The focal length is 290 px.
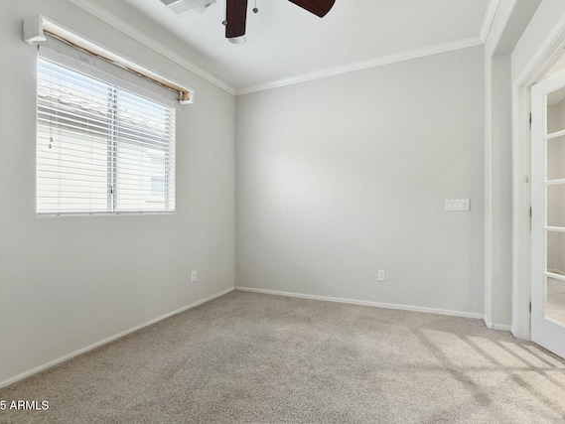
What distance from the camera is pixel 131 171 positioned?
2.78m

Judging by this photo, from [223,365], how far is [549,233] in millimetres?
2602

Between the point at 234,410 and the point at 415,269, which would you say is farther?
the point at 415,269

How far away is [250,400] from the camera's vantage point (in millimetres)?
1670

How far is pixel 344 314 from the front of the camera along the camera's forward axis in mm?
3064

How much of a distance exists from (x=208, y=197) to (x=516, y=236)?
316cm

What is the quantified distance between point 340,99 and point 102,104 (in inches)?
95.2

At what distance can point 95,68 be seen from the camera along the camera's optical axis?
2.40 m

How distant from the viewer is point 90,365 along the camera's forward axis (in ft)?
6.93

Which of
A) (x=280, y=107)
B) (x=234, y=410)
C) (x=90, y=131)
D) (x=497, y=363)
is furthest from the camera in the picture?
(x=280, y=107)

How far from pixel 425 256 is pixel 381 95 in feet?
6.01

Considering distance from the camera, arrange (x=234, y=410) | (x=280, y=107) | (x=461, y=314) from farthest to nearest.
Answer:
(x=280, y=107) → (x=461, y=314) → (x=234, y=410)

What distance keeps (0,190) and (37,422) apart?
134cm

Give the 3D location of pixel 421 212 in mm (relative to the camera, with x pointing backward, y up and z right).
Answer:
(-3049, -11, 1485)

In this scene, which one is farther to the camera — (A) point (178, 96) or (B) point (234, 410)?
(A) point (178, 96)

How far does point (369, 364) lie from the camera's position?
202 cm

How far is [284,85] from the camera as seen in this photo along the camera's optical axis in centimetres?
379

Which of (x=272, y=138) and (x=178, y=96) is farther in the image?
(x=272, y=138)

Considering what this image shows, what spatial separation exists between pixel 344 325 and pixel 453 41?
3.00 m

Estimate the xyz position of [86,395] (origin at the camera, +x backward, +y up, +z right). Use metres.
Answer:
(-1.77, -1.07, -1.14)

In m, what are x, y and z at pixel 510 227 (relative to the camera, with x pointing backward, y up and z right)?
(-2.47, -0.14, 2.00)

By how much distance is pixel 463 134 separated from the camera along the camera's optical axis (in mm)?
2867

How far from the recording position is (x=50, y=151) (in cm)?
216
